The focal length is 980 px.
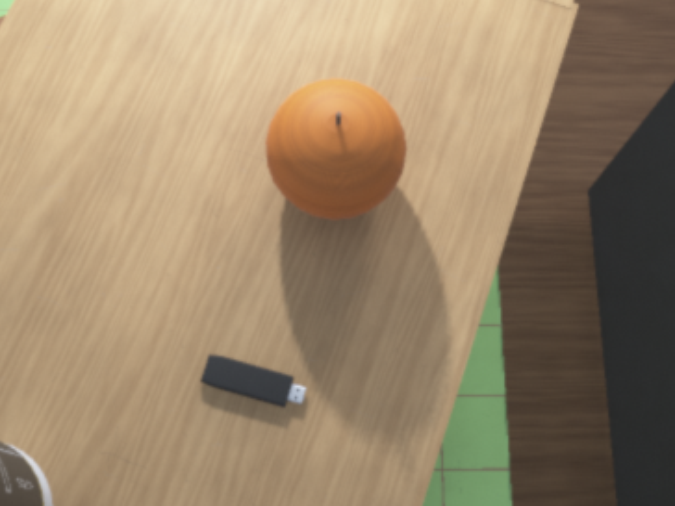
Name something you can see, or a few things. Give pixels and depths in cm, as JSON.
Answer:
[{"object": "plug", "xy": [251, 380], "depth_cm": 46.3}]

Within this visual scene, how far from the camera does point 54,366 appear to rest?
468mm

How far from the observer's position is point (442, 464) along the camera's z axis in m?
0.724

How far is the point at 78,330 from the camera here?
1.550 feet

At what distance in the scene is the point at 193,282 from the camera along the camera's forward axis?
48.1cm

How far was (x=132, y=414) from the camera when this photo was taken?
1.517 ft
